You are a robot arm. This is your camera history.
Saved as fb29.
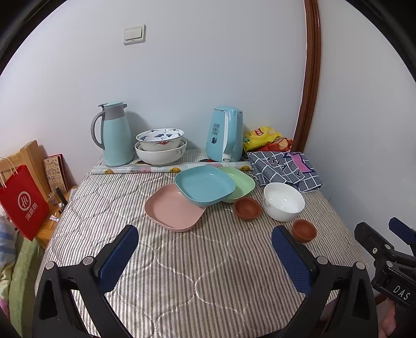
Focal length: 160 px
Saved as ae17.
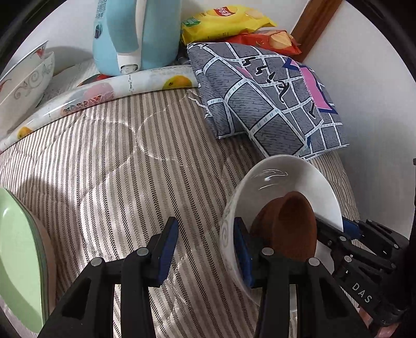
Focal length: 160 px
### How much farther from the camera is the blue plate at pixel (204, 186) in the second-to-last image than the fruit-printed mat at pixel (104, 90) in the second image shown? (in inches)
11.6

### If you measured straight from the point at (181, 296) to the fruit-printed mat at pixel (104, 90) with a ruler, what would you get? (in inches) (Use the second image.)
9.3

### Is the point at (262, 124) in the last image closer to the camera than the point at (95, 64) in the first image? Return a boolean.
true

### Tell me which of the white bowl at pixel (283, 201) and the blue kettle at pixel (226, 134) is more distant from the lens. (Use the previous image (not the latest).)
blue kettle

